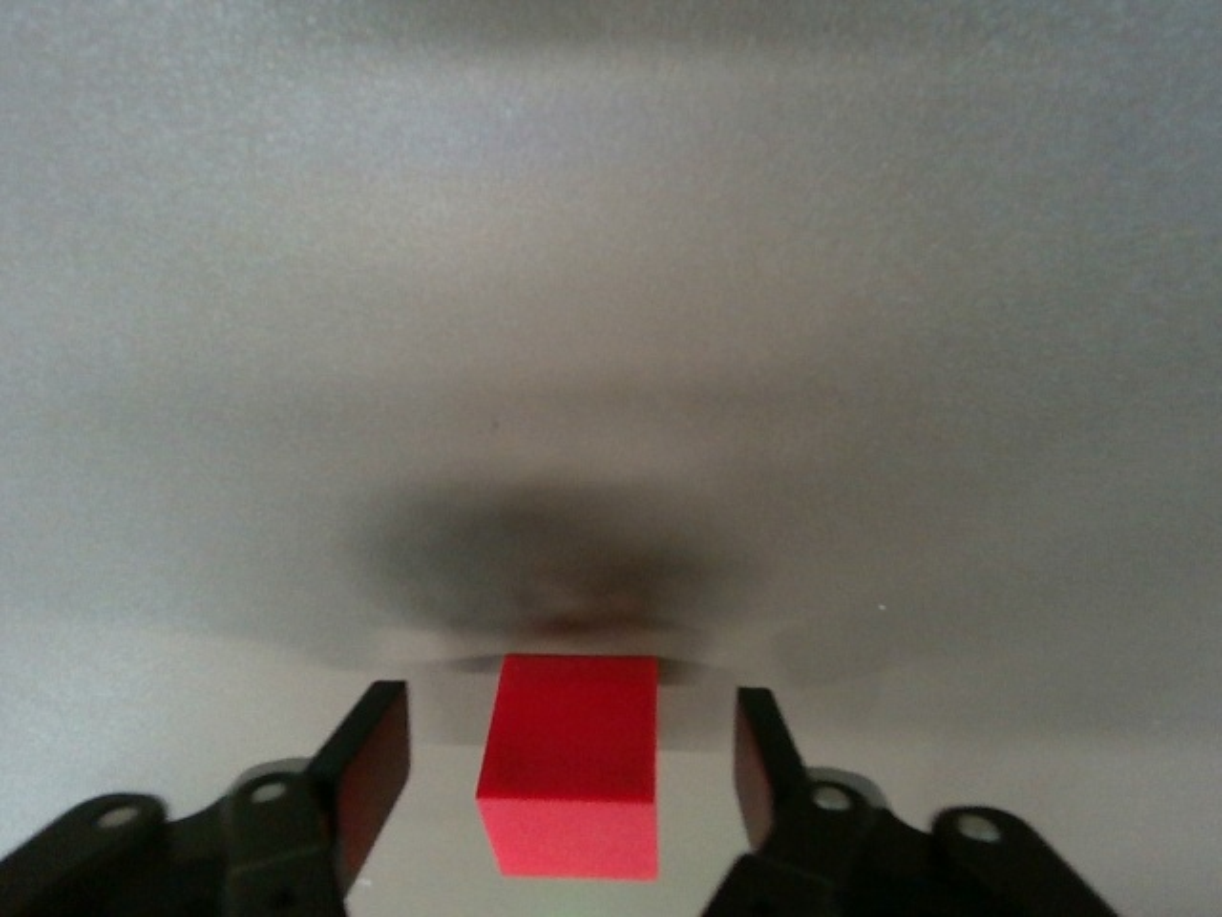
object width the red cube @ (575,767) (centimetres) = 3.2
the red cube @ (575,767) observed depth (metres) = 0.132
